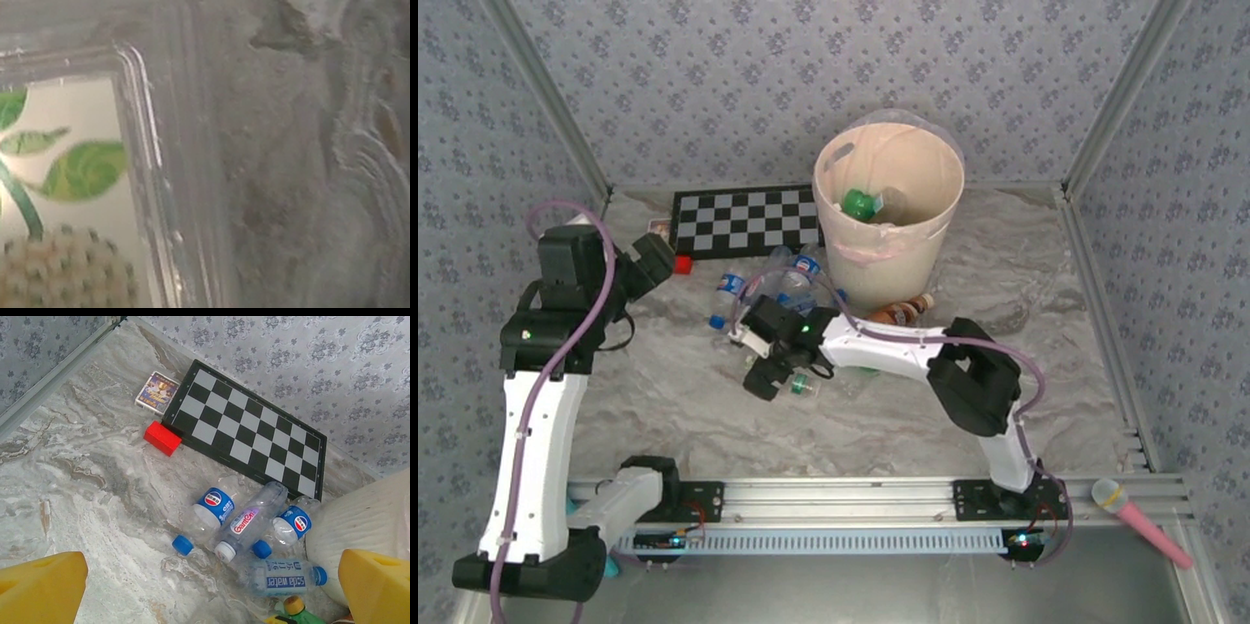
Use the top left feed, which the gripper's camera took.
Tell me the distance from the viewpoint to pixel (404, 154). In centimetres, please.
16.1 cm
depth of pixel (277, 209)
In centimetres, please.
15.6 cm
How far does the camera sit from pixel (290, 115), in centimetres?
15.6 cm
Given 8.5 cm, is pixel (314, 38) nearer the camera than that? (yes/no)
No
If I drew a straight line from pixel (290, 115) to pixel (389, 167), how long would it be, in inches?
1.2 in
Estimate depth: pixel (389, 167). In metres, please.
0.160 m
